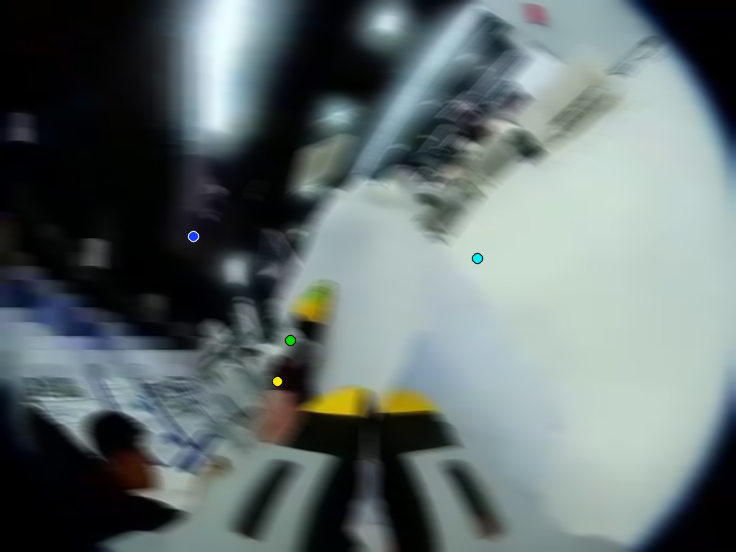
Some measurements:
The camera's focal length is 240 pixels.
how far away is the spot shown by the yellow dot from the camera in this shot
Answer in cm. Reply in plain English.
About 24.0cm from the camera.
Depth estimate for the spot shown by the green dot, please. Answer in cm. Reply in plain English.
It's about 24.4cm away.
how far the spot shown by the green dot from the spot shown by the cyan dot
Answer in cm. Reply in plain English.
Just about 30.2cm.
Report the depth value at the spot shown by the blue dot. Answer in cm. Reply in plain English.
It's roughly 79.1cm from the lens.
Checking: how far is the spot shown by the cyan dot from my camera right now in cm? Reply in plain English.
Somewhere near 36.1cm.
